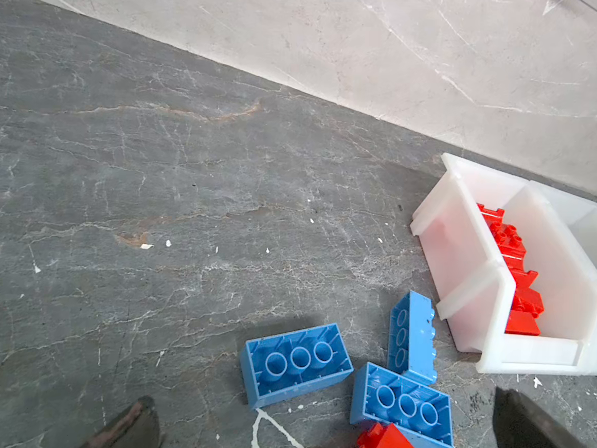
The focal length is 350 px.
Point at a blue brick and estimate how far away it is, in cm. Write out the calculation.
Location: (292, 363)
Edges: (243, 376), (347, 354)
Size in the image = √((347 - 243)² + (376 - 354)²) = 106 px
Real size ≈ 6.8 cm
Depth = focal length · real size / size in the image = 350 · 6.8 / 106 = 22.5 cm
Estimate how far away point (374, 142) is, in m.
0.459
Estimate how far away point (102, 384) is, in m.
0.183
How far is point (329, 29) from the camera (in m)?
0.448
